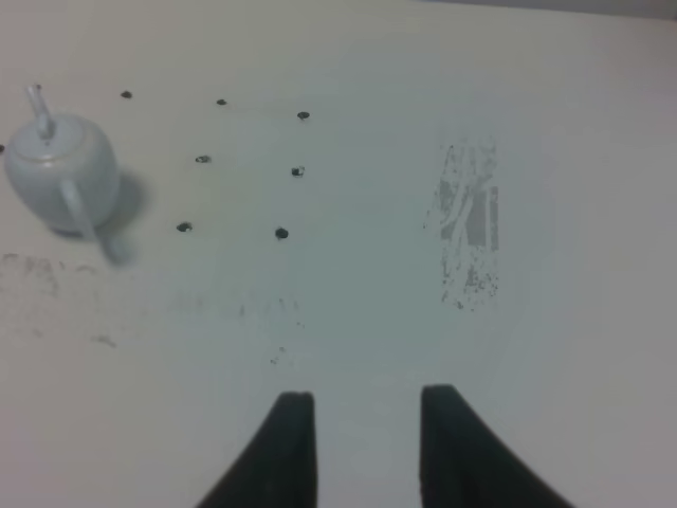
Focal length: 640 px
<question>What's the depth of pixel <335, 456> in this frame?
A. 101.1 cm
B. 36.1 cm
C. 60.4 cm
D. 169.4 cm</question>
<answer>B</answer>
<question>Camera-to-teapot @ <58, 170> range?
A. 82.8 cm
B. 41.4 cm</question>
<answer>B</answer>
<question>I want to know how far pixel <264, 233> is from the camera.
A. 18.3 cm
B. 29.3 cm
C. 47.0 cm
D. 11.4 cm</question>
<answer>C</answer>
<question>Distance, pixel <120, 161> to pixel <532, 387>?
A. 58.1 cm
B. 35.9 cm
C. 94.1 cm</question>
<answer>B</answer>
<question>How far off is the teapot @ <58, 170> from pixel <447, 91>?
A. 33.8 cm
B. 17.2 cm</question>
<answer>A</answer>
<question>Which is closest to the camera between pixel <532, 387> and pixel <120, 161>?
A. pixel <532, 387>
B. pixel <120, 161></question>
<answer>A</answer>
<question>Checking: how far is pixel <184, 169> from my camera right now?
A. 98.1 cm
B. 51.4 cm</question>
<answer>B</answer>
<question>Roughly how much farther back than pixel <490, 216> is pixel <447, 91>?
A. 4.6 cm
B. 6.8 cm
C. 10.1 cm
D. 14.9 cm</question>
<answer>C</answer>
